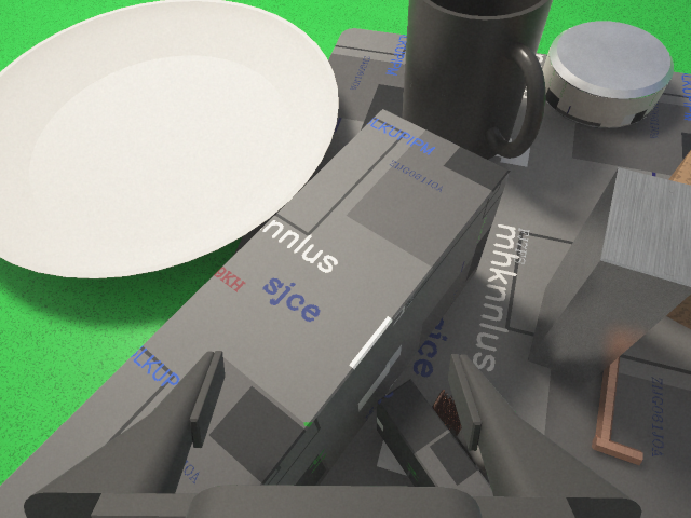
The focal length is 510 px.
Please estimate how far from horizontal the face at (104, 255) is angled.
34°
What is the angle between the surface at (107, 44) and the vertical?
54°
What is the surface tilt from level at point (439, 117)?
90°
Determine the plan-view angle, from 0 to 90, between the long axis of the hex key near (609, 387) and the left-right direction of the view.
69°
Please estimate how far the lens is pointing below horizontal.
58°
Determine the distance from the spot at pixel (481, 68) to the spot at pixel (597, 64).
12 centimetres
